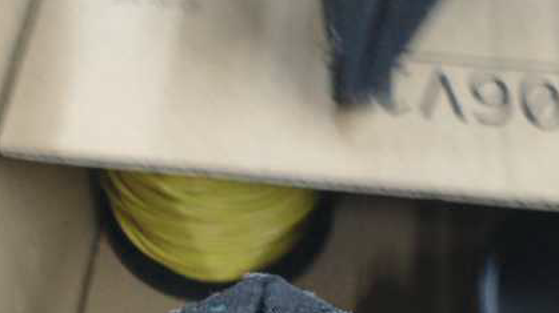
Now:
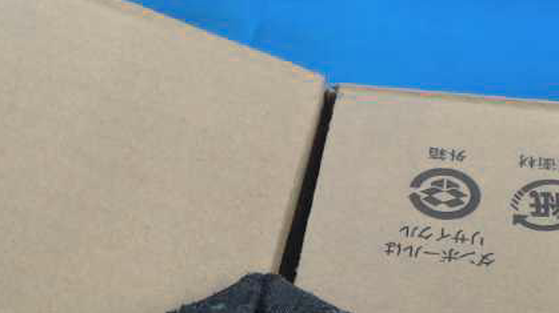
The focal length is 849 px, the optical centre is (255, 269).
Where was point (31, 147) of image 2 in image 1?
out of view
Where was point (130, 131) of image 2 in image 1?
out of view
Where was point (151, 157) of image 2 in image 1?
out of view
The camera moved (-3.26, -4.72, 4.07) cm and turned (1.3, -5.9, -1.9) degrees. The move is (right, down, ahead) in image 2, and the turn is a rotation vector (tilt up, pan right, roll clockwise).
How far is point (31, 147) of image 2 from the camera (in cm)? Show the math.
In image 1: out of view, so can't triangulate
Depth by eye ≈ 15.9 cm
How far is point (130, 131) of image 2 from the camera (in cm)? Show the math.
In image 1: out of view, so can't triangulate
Depth by eye ≈ 16.3 cm
